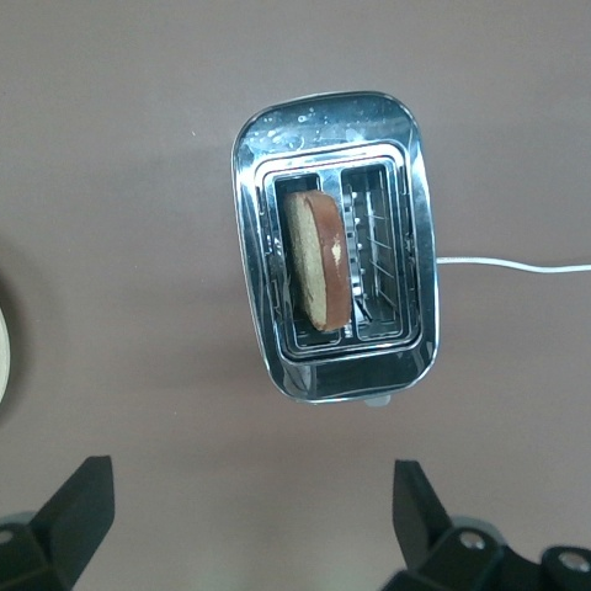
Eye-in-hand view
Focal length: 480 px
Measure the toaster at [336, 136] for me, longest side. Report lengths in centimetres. 24.6 cm.
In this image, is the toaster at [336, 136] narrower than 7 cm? No.
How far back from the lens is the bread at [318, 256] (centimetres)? 33.3 cm.
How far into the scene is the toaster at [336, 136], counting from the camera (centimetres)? 36.0 cm.
